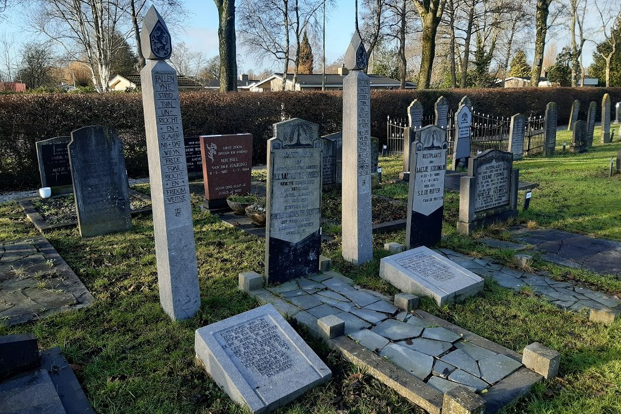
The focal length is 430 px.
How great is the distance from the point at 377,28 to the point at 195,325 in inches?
1141

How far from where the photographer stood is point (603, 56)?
4358 cm

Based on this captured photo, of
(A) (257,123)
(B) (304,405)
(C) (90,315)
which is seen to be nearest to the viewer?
(B) (304,405)

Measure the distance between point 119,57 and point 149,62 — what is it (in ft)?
126

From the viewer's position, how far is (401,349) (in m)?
3.83

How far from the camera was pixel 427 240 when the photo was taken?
6.58 metres

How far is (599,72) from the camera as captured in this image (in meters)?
49.1

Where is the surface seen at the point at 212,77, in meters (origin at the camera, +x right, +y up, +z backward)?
(-13.27, 17.53, -58.46)

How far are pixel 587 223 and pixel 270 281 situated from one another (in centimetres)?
607

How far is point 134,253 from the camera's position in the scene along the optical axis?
650cm

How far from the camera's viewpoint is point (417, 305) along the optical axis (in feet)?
15.3

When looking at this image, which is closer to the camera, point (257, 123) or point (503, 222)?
point (503, 222)

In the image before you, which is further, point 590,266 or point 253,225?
point 253,225

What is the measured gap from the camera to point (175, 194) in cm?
415

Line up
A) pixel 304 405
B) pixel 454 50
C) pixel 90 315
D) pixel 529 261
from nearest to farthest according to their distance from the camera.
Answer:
pixel 304 405, pixel 90 315, pixel 529 261, pixel 454 50

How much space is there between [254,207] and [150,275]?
8.28 ft

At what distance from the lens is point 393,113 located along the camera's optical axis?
64.3 ft

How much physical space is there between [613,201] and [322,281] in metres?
7.45

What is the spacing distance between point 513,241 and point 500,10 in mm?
27401

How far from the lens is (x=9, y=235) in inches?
288

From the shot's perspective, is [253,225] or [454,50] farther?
[454,50]

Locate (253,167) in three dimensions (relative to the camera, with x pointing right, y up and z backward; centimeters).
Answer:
(-199, 138, -1524)

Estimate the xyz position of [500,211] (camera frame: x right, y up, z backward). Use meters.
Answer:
(3.40, -0.08, -7.76)
